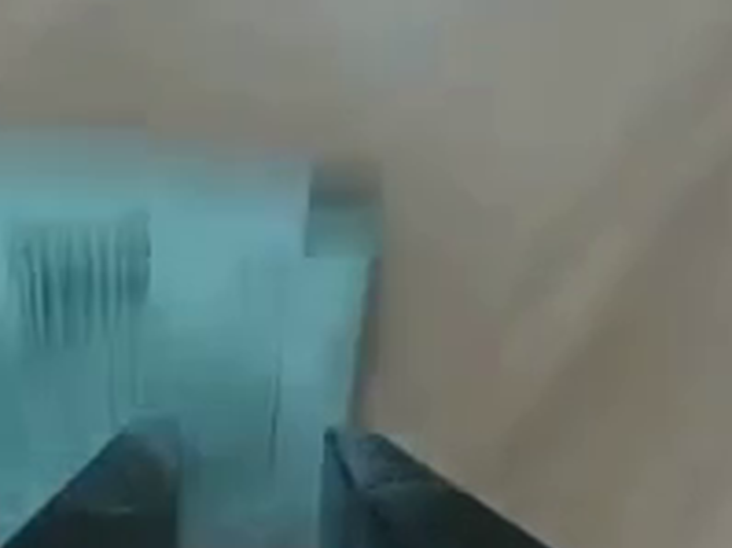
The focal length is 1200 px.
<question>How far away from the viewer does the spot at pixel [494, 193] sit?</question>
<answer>roughly 12.6 centimeters</answer>
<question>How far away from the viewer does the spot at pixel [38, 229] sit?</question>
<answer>roughly 10.9 centimeters</answer>
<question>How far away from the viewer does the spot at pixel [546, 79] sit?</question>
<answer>roughly 12.7 centimeters</answer>
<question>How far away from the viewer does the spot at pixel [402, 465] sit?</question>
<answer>roughly 10.4 centimeters</answer>
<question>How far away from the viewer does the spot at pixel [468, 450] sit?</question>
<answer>roughly 12.8 centimeters</answer>
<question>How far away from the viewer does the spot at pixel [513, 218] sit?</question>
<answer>roughly 12.7 centimeters</answer>
